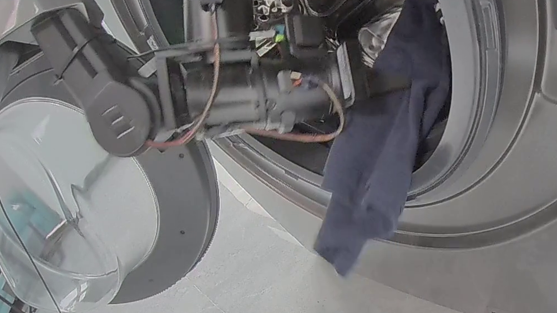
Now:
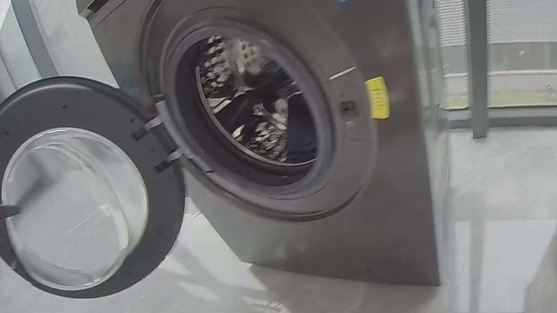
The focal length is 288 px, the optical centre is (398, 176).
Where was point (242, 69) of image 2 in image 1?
out of view
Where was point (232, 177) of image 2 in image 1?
[275, 159]
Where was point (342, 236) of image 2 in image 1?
[466, 273]
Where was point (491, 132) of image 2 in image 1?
out of view
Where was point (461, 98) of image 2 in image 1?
out of view
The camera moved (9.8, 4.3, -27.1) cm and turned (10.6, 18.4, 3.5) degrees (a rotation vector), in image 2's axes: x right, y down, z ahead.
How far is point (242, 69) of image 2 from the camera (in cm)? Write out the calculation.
Match in image 1: out of view, so can't triangulate
Depth ≈ 66.8 cm
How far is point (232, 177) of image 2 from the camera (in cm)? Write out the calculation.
Match in image 1: (275, 159)
Lens distortion: too large to triangulate
Depth ≈ 52.1 cm
